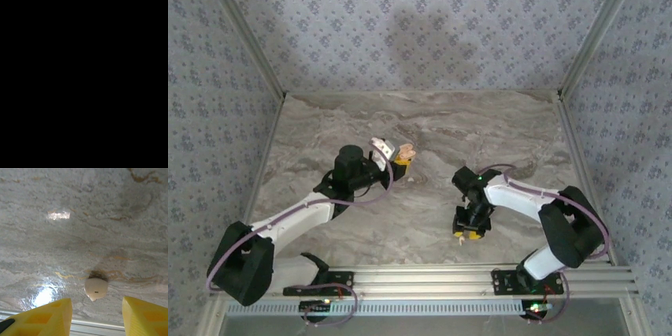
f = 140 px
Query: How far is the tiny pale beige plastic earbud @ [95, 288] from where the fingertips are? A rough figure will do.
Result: Roughly 0.01 m.
